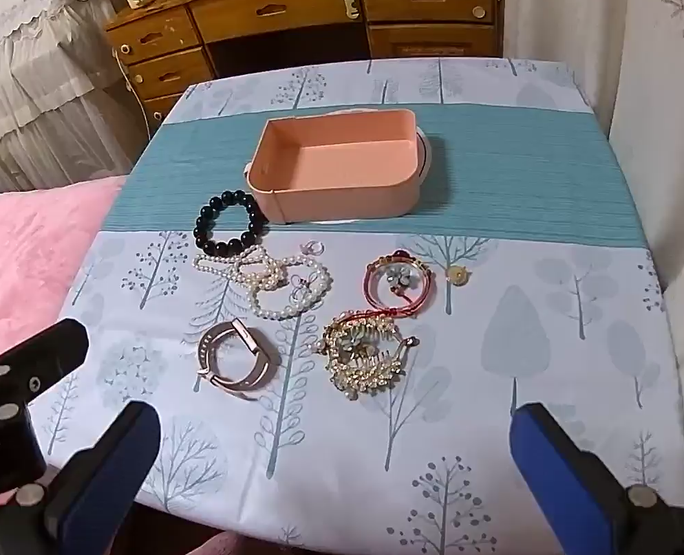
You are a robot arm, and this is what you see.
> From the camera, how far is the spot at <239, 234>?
453 mm.
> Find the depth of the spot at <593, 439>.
268 mm.
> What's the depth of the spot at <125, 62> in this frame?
1149 mm.
